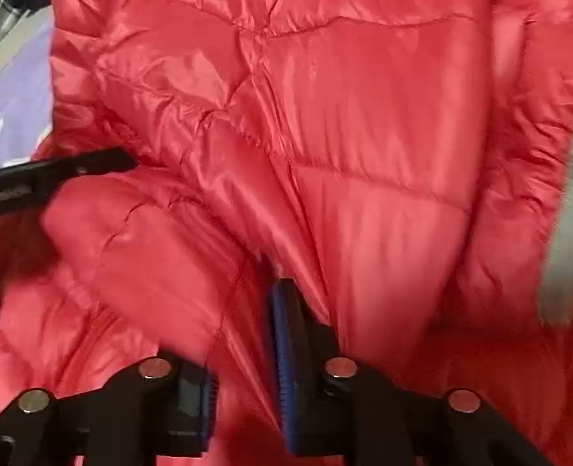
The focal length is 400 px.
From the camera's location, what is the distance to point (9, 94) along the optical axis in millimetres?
440

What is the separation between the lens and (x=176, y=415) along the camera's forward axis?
0.074m

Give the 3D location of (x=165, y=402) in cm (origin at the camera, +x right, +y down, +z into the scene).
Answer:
(-2.5, 3.6, 7.7)

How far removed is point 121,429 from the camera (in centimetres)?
6.2

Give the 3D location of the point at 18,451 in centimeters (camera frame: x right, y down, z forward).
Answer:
(-4.6, 4.1, 5.2)

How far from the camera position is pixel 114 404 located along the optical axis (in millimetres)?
69

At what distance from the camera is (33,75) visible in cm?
42.8

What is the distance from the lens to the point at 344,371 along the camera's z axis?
0.283ft

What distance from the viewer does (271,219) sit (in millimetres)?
122

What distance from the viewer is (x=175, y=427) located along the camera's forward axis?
0.234 ft

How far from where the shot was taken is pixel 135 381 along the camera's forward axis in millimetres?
77
